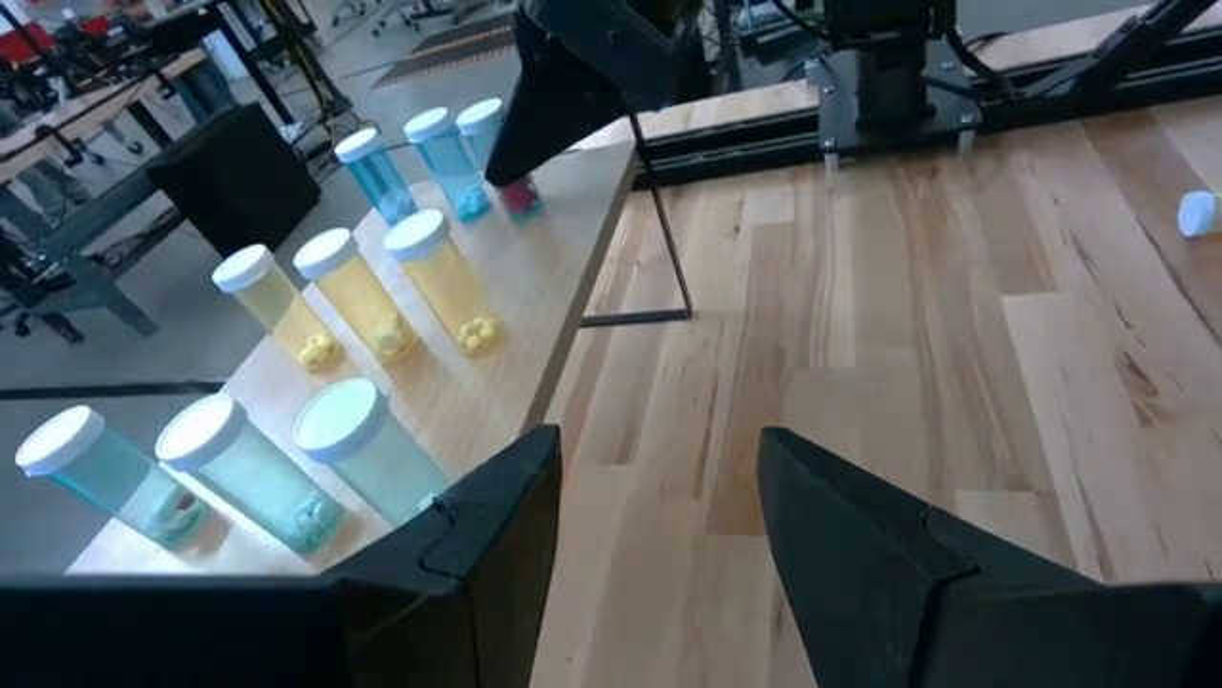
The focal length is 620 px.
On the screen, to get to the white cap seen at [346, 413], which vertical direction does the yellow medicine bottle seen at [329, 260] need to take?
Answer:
down
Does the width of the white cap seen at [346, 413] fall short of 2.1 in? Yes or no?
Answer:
yes
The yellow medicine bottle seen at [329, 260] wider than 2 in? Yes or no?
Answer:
no
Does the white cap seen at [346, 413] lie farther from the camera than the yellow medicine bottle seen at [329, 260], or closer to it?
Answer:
closer
